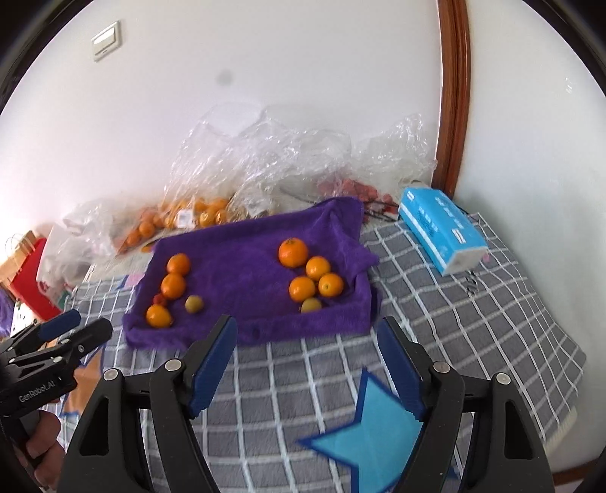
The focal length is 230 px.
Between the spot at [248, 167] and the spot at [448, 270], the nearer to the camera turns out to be the spot at [448, 270].
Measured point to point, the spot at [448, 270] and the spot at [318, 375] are 23.5 centimeters apart.
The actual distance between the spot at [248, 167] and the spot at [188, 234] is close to 17.1 centimeters.
